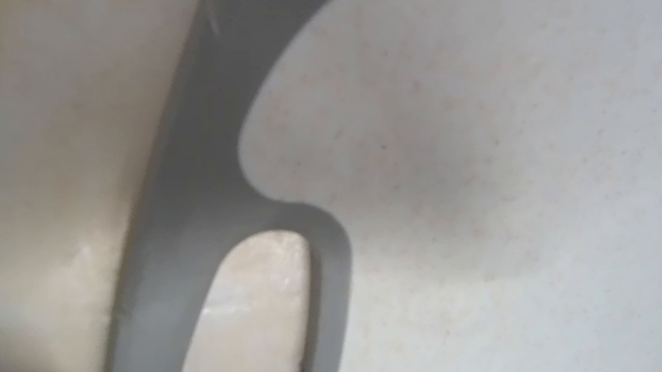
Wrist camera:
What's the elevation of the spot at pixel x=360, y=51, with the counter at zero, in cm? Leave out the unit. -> 0.0
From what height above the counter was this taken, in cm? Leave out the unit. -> 6.7
